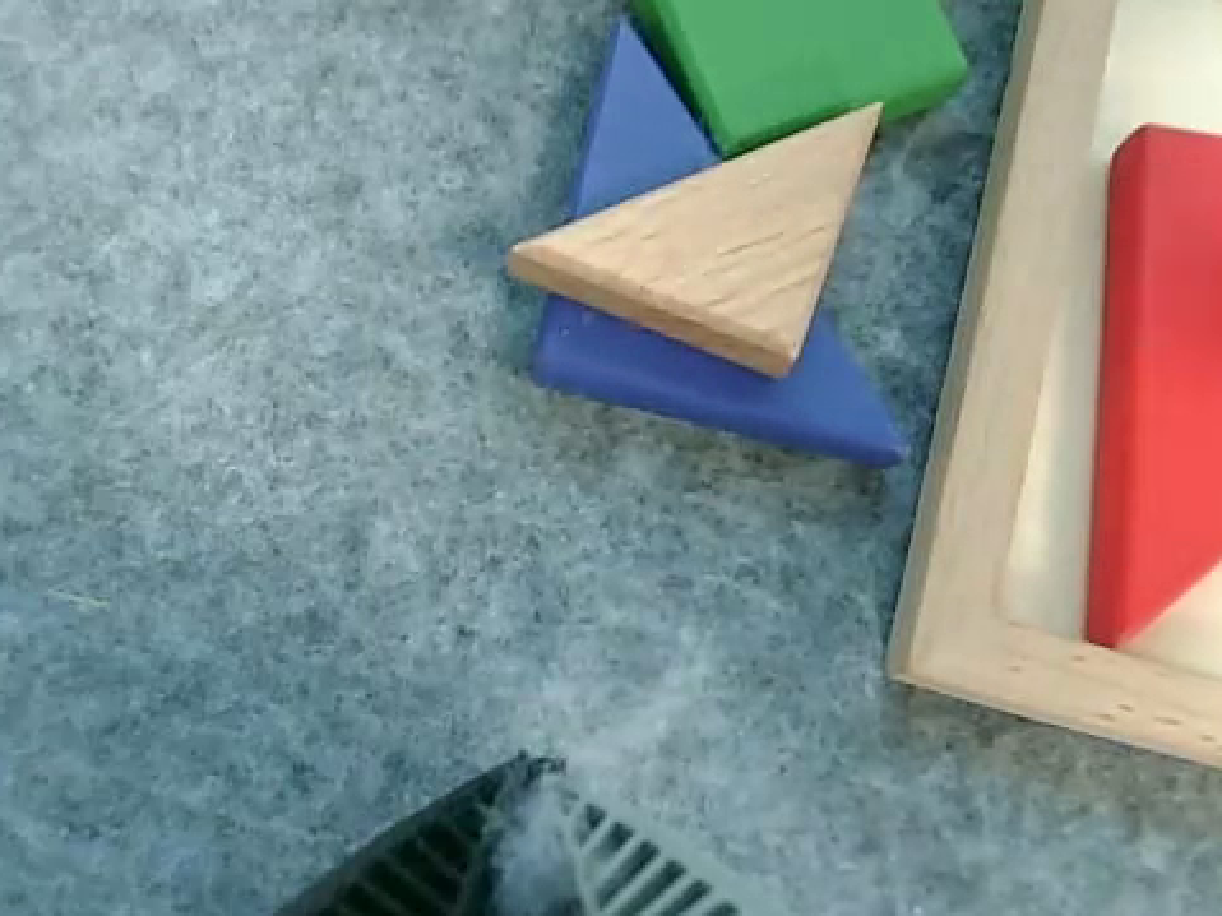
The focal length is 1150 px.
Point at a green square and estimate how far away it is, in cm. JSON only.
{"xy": [766, 70], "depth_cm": 14.5}
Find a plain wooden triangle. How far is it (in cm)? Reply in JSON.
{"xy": [715, 261], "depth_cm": 13.2}
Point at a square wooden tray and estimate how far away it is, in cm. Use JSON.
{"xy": [975, 639], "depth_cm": 13.7}
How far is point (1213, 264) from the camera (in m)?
0.146
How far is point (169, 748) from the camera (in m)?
0.136
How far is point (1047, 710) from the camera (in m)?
0.136
